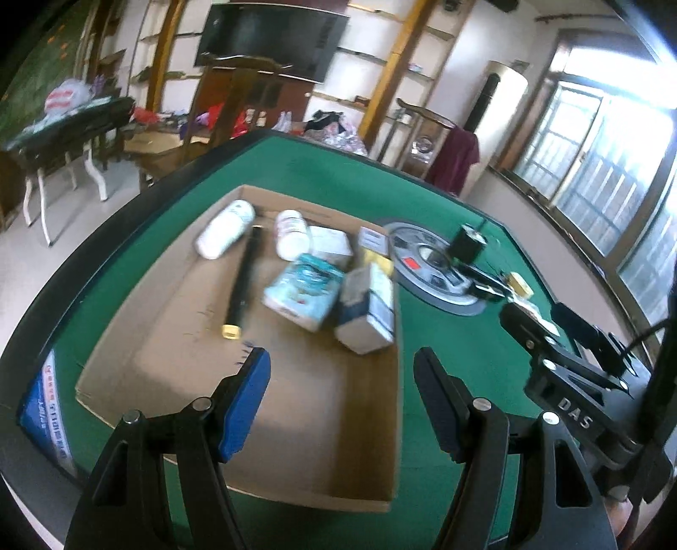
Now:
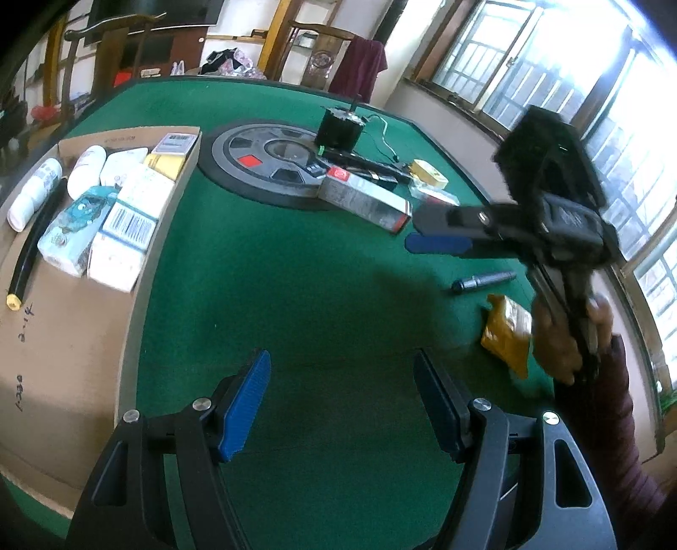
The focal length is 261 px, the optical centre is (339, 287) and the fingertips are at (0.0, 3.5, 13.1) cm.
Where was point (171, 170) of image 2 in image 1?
[387, 270]
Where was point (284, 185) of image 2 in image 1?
[438, 291]
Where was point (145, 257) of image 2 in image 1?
[394, 339]
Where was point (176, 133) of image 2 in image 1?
[368, 228]
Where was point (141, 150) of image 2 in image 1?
[340, 234]
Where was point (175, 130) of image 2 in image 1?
[365, 225]
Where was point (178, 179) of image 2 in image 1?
[392, 279]
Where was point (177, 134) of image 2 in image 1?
[370, 230]
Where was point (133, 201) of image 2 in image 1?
[378, 293]
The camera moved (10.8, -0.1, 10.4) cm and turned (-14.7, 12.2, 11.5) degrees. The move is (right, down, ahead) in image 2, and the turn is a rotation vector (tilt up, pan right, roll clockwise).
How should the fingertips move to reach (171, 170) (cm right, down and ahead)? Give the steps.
In image 1: (387, 270)
Lens distortion: too large to triangulate
Estimated depth ~ 15.1 cm
Right of the camera ~ -12.6 cm
Down from the camera ~ -8.8 cm
From the fingertips = (right, down, depth) - fingertips = (-12.6, -8.8, 15.1) - (0.0, 3.5, 13.1) = (-12.6, -12.3, 2.0) cm
Between the fingers? no
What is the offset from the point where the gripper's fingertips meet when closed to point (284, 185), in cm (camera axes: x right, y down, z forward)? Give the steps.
In image 1: (438, 291)
Lens distortion: too large to triangulate
Estimated depth ~ 24.2 cm
Right of the camera ~ -5.4 cm
Down from the camera ~ -10.2 cm
From the fingertips = (right, down, depth) - fingertips = (-5.4, -10.2, 24.2) - (0.0, 3.5, 13.1) = (-5.4, -13.7, 11.1) cm
Between the fingers? no
